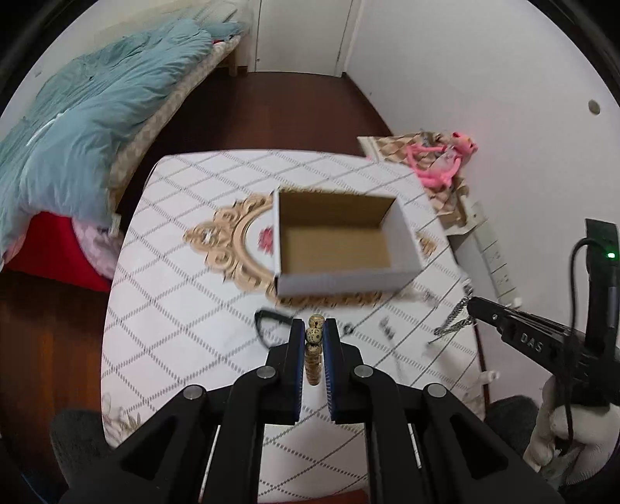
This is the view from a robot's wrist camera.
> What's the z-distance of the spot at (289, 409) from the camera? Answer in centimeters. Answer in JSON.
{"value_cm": 6.1}
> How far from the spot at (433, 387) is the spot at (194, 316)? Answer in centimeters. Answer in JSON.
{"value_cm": 28.1}
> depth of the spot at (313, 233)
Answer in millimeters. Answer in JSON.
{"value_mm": 350}
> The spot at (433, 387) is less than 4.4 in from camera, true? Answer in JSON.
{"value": true}
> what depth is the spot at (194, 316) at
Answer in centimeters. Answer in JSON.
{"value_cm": 26.9}
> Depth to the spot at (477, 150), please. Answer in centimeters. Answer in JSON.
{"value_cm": 65.5}
